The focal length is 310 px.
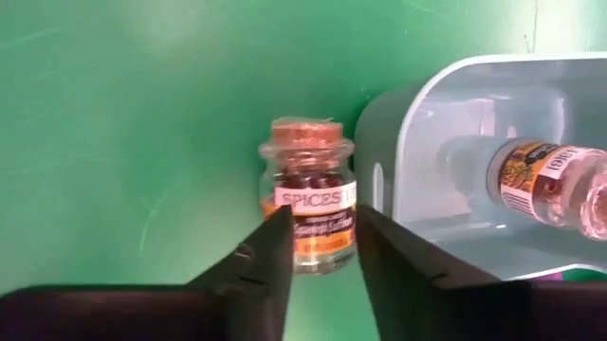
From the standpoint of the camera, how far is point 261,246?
7.4 cm

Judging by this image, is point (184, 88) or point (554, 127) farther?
point (554, 127)

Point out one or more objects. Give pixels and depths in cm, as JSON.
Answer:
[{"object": "tiny cork-topped spice jar", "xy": [308, 213], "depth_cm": 11.6}, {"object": "like jar", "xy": [549, 185], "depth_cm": 14.2}]

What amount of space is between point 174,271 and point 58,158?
73 millimetres

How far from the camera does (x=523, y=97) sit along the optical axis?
174 mm

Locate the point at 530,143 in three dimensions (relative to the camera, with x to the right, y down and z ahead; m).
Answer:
(0.121, -0.014, 0.162)

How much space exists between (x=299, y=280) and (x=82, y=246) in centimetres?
10.8

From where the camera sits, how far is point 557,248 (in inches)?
6.37

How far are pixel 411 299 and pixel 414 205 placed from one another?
114 mm

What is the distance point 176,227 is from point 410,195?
0.401 feet

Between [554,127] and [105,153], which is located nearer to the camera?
[105,153]

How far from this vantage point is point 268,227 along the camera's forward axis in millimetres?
85

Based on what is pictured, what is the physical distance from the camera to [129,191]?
0.463ft

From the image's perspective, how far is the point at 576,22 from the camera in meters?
0.177

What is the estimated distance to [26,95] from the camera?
125 millimetres

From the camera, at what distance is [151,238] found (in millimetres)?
148

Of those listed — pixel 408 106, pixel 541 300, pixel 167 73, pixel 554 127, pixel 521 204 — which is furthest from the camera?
pixel 554 127

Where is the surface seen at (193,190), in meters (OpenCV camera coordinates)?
(-0.052, 0.010, 0.148)
